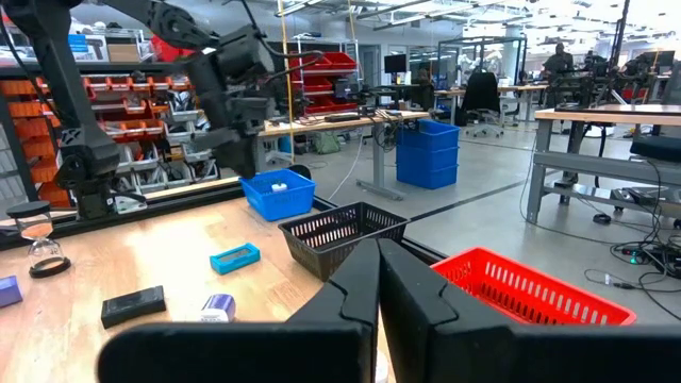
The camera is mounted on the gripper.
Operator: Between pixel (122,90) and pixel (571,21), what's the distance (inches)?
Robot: 207.0 inches
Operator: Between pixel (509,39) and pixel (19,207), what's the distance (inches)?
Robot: 218.5 inches
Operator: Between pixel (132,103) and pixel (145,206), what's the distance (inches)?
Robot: 74.3 inches
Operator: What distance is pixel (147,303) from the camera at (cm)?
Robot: 38.0 centimeters
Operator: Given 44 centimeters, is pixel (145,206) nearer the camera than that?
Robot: Nope
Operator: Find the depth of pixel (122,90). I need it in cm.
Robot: 215.3 centimeters
